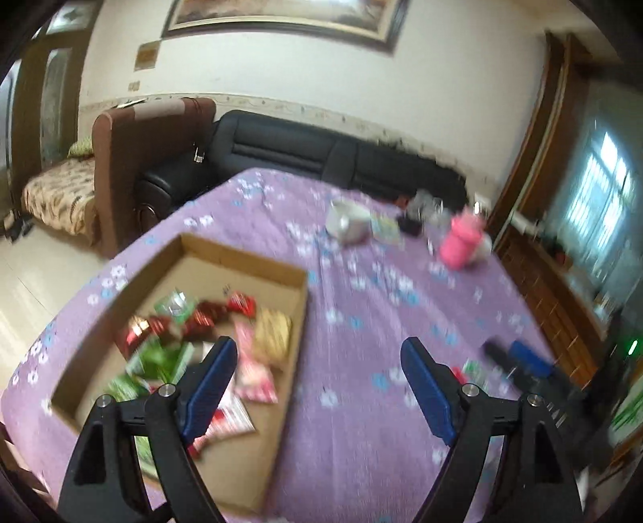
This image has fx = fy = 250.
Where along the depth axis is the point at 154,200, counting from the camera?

approximately 1044 millimetres

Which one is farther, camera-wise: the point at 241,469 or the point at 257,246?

the point at 257,246

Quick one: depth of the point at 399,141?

approximately 1466 millimetres

